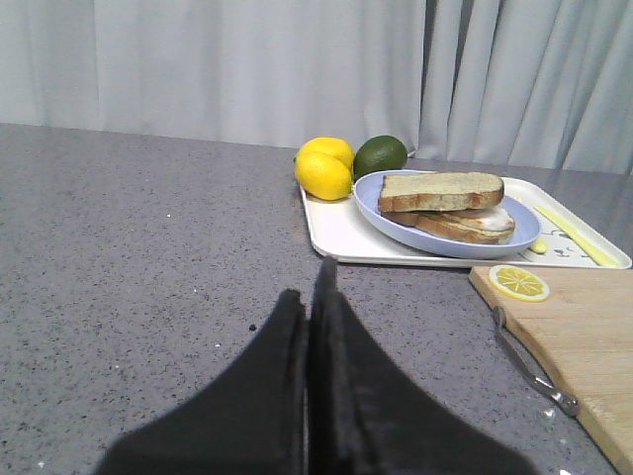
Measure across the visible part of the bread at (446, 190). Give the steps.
Physical span ≈ 13.6 cm
Endpoints: (381, 192), (503, 190)
Apparent span = √((503 − 381)² + (192 − 190)²) = 122 px
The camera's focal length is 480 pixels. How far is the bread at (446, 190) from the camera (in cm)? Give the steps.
Distance from the camera = focal length × physical span ÷ apparent span = 480 × 13.6 ÷ 122 = 53.5 cm
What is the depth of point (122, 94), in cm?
73.9
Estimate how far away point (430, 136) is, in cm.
83.8
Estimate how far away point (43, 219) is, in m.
0.508
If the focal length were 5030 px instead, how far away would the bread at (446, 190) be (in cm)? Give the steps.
Distance from the camera = focal length × physical span ÷ apparent span = 5030 × 13.6 ÷ 122 = 560.7 cm
